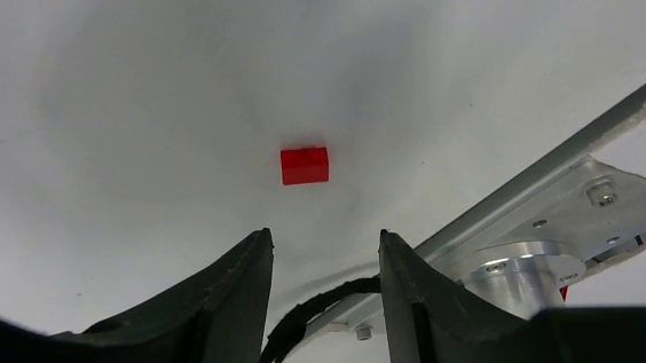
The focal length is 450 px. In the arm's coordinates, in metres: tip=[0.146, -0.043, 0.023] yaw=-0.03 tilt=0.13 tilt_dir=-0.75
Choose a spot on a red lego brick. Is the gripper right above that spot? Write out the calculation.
Red lego brick: at (302, 165)
Where the gripper would land: (318, 176)
Gap right in the picture ≈ -0.005 m
Gap up in the picture ≈ 0.015 m
Picture right, in the arm's axes = (cos(yaw), sin(yaw)) = (cos(-0.03), sin(-0.03)) = (1.000, -0.030)
Picture up, in the arm's axes = (-sin(yaw), cos(yaw)) = (0.030, 1.000)
Move = gap right × picture right + gap up × picture up = -0.005 × (1.000, -0.030) + 0.015 × (0.030, 1.000) = (-0.005, 0.015) m
New position = tip + move = (0.146, -0.043) + (-0.005, 0.015) = (0.141, -0.028) m
Length of the move = √((-0.005)² + 0.015²) = 0.016 m
Lined up (within 0.02 m)? 0.016 < 0.02, so yes
